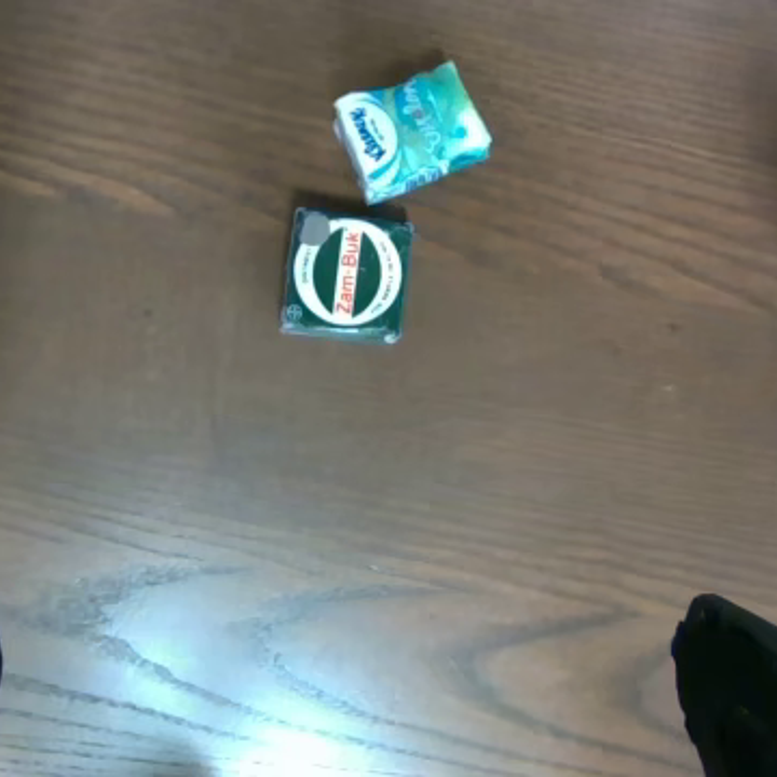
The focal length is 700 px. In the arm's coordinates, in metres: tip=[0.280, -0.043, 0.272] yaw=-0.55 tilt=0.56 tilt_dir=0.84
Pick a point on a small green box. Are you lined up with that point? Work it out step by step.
Small green box: at (352, 249)
Where the gripper would land: (269, 503)
Error right in the picture ≈ 0.040 m
Error up in the picture ≈ 0.132 m
Picture right, in the arm's axes = (cos(yaw), sin(yaw)) = (cos(-0.55), sin(-0.55)) = (0.853, -0.523)
Picture up, in the arm's axes = (-sin(yaw), cos(yaw)) = (0.523, 0.853)
Move = error right * picture right + error up * picture up = 0.040 * (0.853, -0.523) + 0.132 * (0.523, 0.853) = (0.103, 0.092) m
Target = tip + move = (0.280, -0.043) + (0.103, 0.092) = (0.383, 0.049) m
Length of the move = sqrt(0.103^2 + 0.092^2) = 0.138 m
Lined up (within 0.02 m)? 0.138 >= 0.02, so no
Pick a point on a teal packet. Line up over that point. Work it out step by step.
Teal packet: at (409, 128)
Where the gripper would land: (269, 503)
Error right in the picture ≈ 0.067 m
Error up in the picture ≈ 0.193 m
Picture right, in the arm's axes = (cos(yaw), sin(yaw)) = (cos(-0.55), sin(-0.55)) = (0.853, -0.523)
Picture up, in the arm's axes = (-sin(yaw), cos(yaw)) = (0.523, 0.853)
Move = error right * picture right + error up * picture up = 0.067 * (0.853, -0.523) + 0.193 * (0.523, 0.853) = (0.158, 0.130) m
Target = tip + move = (0.280, -0.043) + (0.158, 0.130) = (0.438, 0.087) m
Length of the move = sqrt(0.158^2 + 0.130^2) = 0.205 m
Lined up before the move (within 0.02 m)? 0.205 >= 0.02, so no
